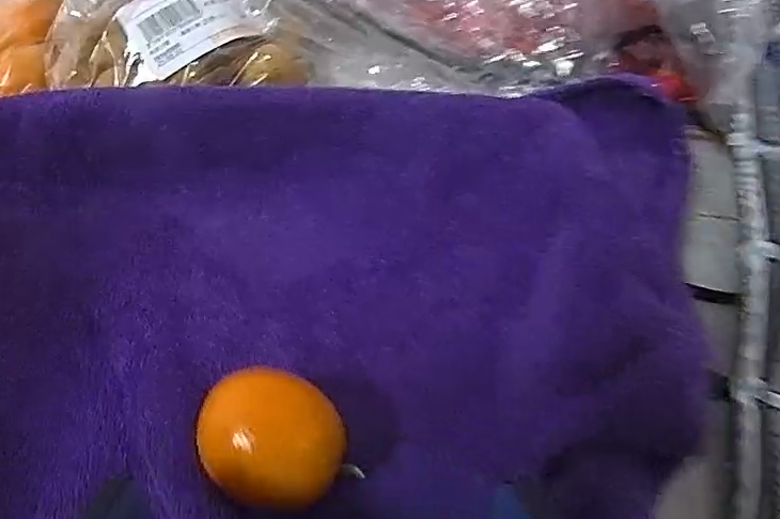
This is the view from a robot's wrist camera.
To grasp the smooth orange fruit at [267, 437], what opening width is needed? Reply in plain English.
Roughly 0.034 metres.

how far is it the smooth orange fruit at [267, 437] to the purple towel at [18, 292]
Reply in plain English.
It's about 0.111 metres.

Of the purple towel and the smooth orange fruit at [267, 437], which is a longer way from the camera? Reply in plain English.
The purple towel, it's more distant.

